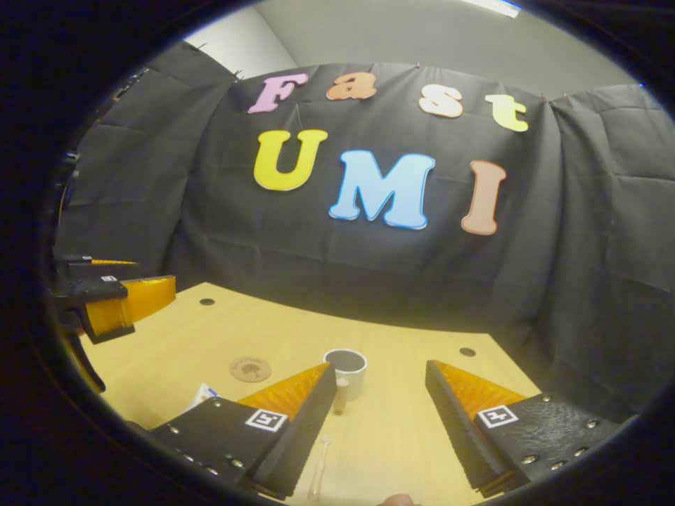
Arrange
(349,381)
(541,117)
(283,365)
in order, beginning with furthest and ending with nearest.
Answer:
1. (541,117)
2. (283,365)
3. (349,381)

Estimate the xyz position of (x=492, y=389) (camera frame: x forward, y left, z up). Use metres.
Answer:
(0.077, -0.077, -0.084)

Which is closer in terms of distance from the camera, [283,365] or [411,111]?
[283,365]

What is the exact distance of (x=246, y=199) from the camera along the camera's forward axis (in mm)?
866

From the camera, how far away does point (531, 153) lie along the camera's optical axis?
58.2 cm

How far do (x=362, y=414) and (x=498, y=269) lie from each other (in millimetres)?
732

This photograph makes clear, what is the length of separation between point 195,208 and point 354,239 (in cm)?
74.4

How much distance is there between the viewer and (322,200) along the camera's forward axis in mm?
851

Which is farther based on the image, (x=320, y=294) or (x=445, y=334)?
(x=320, y=294)

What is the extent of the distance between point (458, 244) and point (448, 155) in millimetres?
396

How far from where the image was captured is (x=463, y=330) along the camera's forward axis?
74.8 cm

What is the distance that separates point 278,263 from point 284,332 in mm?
381

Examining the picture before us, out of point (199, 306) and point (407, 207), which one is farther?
point (407, 207)

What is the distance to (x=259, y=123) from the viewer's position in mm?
825

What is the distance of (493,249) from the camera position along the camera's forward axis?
0.688m

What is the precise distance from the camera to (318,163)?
2.773ft

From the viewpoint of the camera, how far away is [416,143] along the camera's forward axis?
2.430 feet

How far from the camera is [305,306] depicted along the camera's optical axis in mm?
914

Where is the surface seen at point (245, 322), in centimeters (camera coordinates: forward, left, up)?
(59.8, 27.9, -22.5)

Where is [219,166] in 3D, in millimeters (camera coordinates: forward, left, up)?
(848, 550, 430)

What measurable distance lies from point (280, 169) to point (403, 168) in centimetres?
48.6

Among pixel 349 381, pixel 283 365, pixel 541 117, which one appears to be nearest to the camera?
pixel 349 381

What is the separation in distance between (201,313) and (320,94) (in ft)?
3.643
